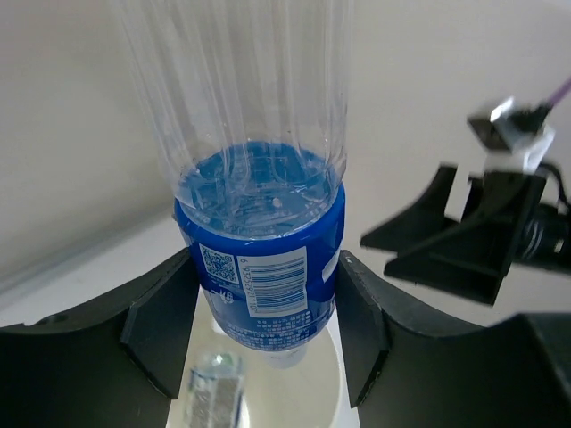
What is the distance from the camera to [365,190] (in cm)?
64.0

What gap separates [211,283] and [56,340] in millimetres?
68

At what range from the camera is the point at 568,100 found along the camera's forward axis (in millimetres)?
412

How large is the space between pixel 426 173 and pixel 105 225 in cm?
56.3

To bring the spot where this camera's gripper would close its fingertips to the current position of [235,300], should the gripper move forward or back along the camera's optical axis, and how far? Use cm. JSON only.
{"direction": "back", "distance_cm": 3.0}

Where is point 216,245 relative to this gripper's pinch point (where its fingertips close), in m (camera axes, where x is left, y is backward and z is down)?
(0.013, 0.044, -0.008)

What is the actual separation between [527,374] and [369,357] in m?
0.057

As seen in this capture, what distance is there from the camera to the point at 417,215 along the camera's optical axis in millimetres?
313

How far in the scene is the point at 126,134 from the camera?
0.522 m

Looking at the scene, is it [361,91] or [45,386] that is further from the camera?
[361,91]

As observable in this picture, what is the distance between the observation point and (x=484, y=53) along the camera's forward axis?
454 mm

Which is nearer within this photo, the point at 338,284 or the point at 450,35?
the point at 338,284

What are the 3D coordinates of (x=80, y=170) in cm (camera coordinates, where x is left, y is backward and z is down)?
(28.4, -49.9, -6.7)

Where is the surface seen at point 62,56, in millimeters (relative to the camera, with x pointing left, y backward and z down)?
(233, -373, -173)

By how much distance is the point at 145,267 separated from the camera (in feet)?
1.992

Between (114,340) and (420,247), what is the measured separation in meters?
0.245

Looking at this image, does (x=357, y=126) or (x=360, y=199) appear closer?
(x=357, y=126)

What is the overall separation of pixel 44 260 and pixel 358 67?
0.593 meters

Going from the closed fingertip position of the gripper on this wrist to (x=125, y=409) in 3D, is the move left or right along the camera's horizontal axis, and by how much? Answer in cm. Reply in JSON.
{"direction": "left", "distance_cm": 3.0}

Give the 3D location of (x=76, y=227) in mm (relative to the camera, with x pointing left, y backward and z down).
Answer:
(333, -572, 17)

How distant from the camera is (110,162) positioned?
536mm

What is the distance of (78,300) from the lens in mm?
530

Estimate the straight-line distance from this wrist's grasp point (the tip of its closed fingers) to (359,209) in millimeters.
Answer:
539

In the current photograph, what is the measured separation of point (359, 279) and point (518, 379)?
6.9cm

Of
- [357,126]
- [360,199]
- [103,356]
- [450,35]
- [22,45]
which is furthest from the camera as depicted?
[360,199]

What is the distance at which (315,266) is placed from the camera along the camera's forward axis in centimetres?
11.3

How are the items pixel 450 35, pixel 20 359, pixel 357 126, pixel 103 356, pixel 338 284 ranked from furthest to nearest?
pixel 357 126
pixel 450 35
pixel 338 284
pixel 103 356
pixel 20 359
